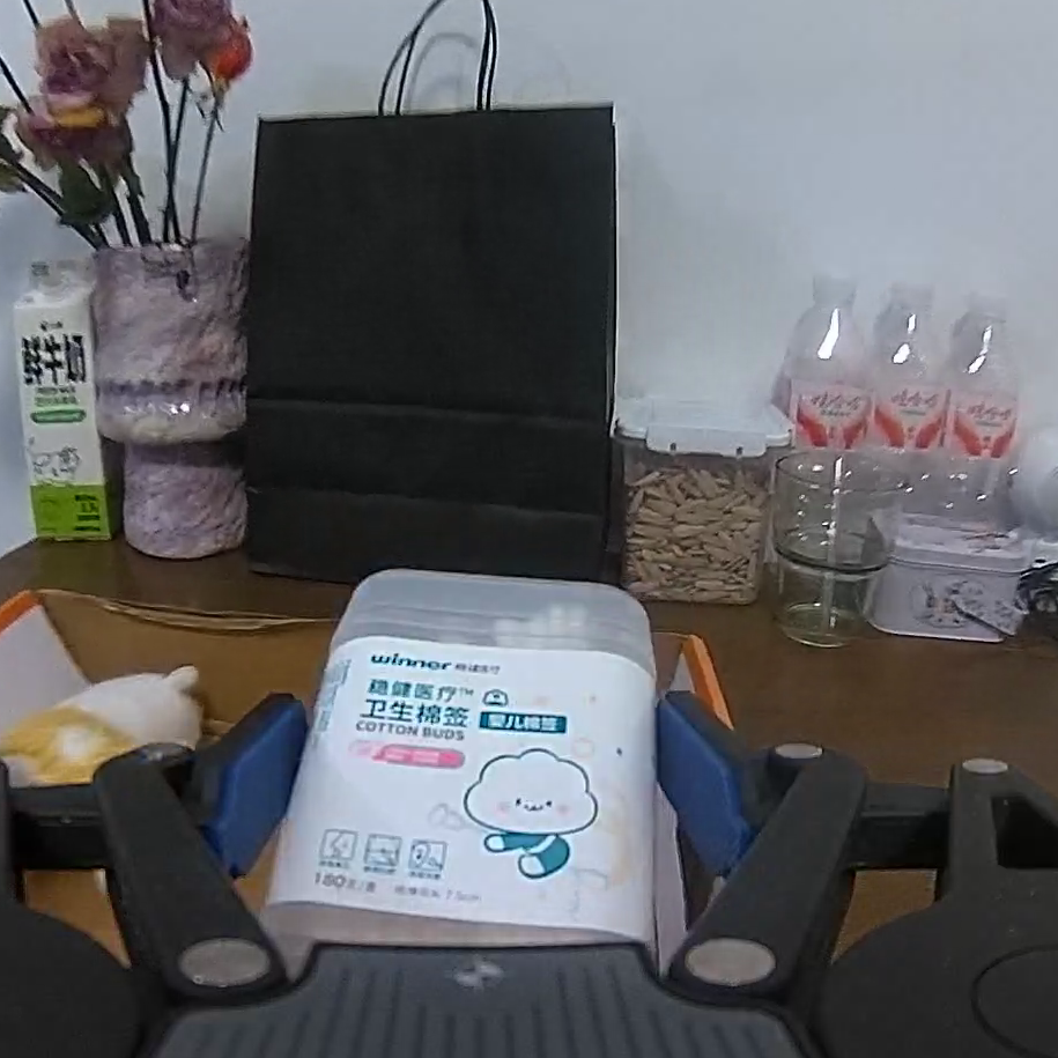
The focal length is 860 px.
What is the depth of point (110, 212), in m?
0.566
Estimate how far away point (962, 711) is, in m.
0.426
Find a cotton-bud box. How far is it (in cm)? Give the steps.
Position in the image: (481, 760)
Endpoints: (300, 767), (656, 754)
Apparent size = sqrt((656 - 300)^2 + (767 - 754)^2) = 356 px
Actual size: about 5.1 cm
Depth = focal length * actual size / apparent size = 860 * 5.1 / 356 = 12.3 cm
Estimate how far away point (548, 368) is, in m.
0.540
